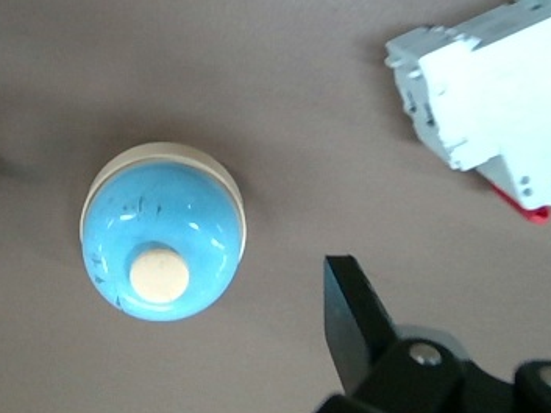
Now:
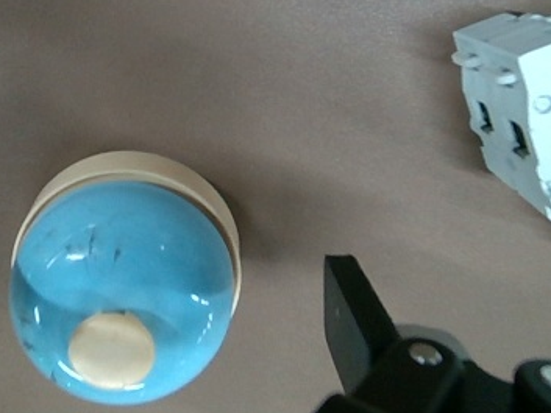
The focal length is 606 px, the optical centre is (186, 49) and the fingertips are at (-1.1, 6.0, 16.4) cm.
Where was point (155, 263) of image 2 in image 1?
[185, 216]
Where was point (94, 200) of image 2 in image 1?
[139, 176]
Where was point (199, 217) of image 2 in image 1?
[213, 185]
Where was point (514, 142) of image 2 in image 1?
[427, 118]
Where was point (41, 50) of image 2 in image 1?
[91, 72]
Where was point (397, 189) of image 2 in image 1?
[355, 159]
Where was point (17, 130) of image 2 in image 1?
[77, 132]
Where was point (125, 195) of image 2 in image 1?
[161, 171]
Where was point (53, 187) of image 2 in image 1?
[108, 170]
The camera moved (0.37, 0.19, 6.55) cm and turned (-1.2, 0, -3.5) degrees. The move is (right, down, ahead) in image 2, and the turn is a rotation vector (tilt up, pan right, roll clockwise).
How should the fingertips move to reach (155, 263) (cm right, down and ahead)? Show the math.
Same point in image 1: (185, 216)
Lens distortion: small
With the camera's turn undone = (185, 216) rotated by (1.2, 0, 3.5) degrees = (175, 202)
Shift in y = 202 - 263 = -61 px
Pixels from centre = 202 - 49 = 153 px
Depth = (focal length * move down - pixels from centre * move ahead) / shift = (606 * 0.19 - 153 * 6.55) / (-61) = (115.14 - 1002.15) / (-61) = -887.01 / (-61) = 14.5 cm
Right of the camera = (x - centre x) * depth / focal length = (155 - 186) * 14.5 / 606 = -0.7 cm
Down from the camera = (y - centre y) * depth / focal length = (263 - 49) * 14.5 / 606 = 5.1 cm
From the fingertips = (right, down, depth) - fingertips = (-0.7, 5.1, 14.5) - (-1.1, 6.0, 16.4) = (0.4, -0.9, -1.9) cm
Between the fingers? maybe
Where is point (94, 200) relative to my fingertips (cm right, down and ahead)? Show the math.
Same point in image 1: (139, 176)
Lens distortion: small
With the camera's turn undone = (139, 176) rotated by (1.2, 0, 3.5) degrees = (132, 160)
Shift in y = 160 - 200 = -40 px
Pixels from centre = 160 - 49 = 111 px
Depth = (focal length * move down - pixels from centre * move ahead) / shift = (606 * 0.19 - 111 * 6.55) / (-40) = (115.14 - 727.05) / (-40) = -611.91 / (-40) = 15.3 cm
Right of the camera = (x - centre x) * depth / focal length = (94 - 186) * 15.3 / 606 = -2.3 cm
Down from the camera = (y - centre y) * depth / focal length = (200 - 49) * 15.3 / 606 = 3.8 cm
From the fingertips = (right, down, depth) - fingertips = (-2.3, 3.8, 15.3) - (-1.1, 6.0, 16.4) = (-1.2, -2.2, -1.1) cm
Between the fingers? no
